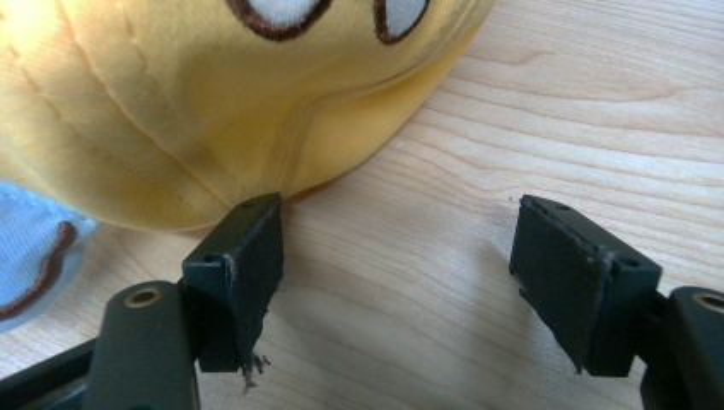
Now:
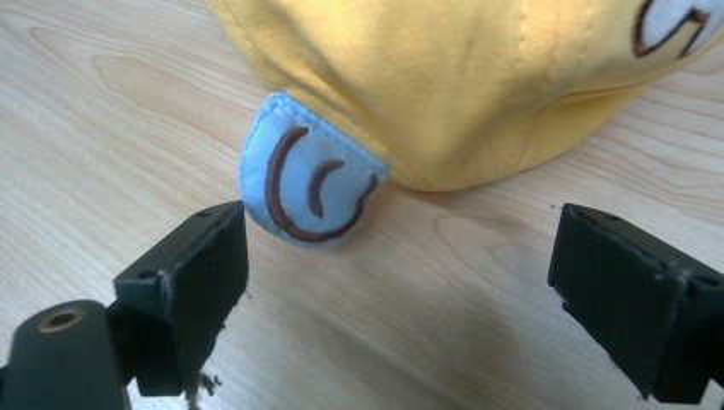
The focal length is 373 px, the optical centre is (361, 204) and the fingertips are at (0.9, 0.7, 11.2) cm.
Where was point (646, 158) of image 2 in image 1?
[454, 160]
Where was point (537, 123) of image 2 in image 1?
[298, 133]
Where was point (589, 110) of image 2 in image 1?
[375, 110]
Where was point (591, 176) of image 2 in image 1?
[394, 188]
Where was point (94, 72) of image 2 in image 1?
out of view
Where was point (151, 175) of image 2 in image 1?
out of view
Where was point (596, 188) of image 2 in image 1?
[399, 202]
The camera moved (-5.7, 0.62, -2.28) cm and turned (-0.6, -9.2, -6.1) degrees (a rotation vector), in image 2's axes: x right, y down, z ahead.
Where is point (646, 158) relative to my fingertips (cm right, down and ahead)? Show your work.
Same point in image 1: (454, 160)
Lens distortion: small
Without the rotation = (454, 160) rotated by (0.6, 9.2, 6.1) degrees = (526, 167)
Shift in x = 526 - 646 = -120 px
Pixels from centre = 526 - 361 = 165 px
Depth = (focal length · move right - pixels from centre · move ahead) / shift = (373 · (-5.7) - 165 · (-2.28)) / (-120) = (-2126.1 - (-376.2)) / (-120) = -1749.9 / (-120) = 14.6 cm
Right of the camera = (x - centre x) · depth / focal length = (646 - 361) · 14.6 / 373 = 11.2 cm
Down from the camera = (y - centre y) · depth / focal length = (158 - 204) · 14.6 / 373 = -1.8 cm
From the fingertips = (right, down, depth) - fingertips = (11.2, -1.8, 14.6) - (0.9, 0.7, 11.2) = (10.3, -2.5, 3.4) cm
Between the fingers? no
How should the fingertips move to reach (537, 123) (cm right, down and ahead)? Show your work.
Same point in image 1: (298, 133)
Lens distortion: small
Without the rotation = (298, 133) rotated by (0.6, 9.2, 6.1) degrees = (366, 127)
Shift in x = 366 - 537 = -171 px
Pixels from centre = 366 - 361 = 5 px
Depth = (focal length · move right - pixels from centre · move ahead) / shift = (373 · (-5.7) - 5 · (-2.28)) / (-171) = (-2126.1 - (-11.4)) / (-171) = -2114.7 / (-171) = 12.4 cm
Right of the camera = (x - centre x) · depth / focal length = (537 - 361) · 12.4 / 373 = 5.9 cm
Down from the camera = (y - centre y) · depth / focal length = (123 - 204) · 12.4 / 373 = -2.7 cm
From the fingertips = (right, down, depth) - fingertips = (5.9, -2.7, 12.4) - (0.9, 0.7, 11.2) = (5.0, -3.4, 1.2) cm
Between the fingers? no
